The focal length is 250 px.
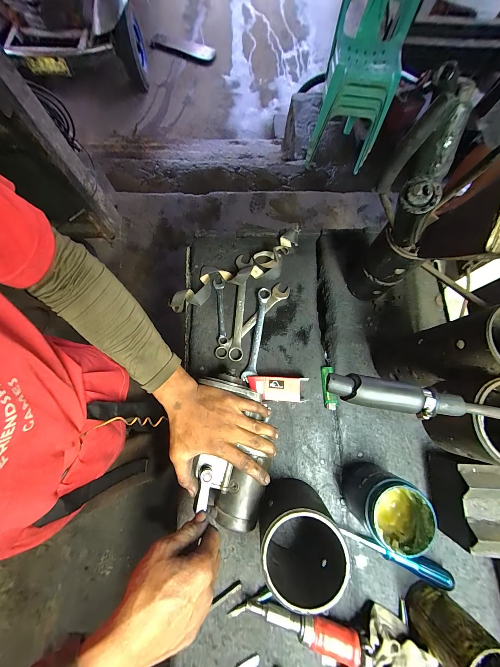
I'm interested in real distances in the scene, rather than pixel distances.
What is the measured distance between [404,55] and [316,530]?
2096 mm

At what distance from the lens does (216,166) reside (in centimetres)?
190.2

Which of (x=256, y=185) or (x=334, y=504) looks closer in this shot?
(x=334, y=504)

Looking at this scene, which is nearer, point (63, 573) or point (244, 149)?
point (63, 573)

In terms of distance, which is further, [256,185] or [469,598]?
[256,185]

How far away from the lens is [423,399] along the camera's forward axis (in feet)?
0.773

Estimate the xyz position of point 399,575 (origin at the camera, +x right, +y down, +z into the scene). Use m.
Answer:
(0.242, 0.392, 0.404)

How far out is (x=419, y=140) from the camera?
23.9 cm

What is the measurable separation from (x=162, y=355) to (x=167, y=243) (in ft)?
4.398

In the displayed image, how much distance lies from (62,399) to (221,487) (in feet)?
0.809

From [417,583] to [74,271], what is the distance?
0.676 m

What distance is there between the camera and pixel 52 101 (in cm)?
145.3

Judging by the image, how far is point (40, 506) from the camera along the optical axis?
0.279 m

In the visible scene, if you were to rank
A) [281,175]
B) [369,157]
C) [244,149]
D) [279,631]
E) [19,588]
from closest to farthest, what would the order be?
[279,631], [19,588], [369,157], [281,175], [244,149]

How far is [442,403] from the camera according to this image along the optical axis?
0.237 metres

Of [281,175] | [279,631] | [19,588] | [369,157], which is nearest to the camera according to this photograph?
[279,631]

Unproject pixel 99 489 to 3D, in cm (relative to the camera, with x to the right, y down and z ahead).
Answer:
(-27.8, 28.8, 45.3)

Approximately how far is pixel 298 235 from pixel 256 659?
28.96 inches

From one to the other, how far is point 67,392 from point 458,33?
88.39 inches

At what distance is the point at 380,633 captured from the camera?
1.169ft

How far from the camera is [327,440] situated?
45.4 cm

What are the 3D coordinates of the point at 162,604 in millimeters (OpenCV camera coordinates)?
(-82, 254, 230)

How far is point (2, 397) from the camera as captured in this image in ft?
0.720
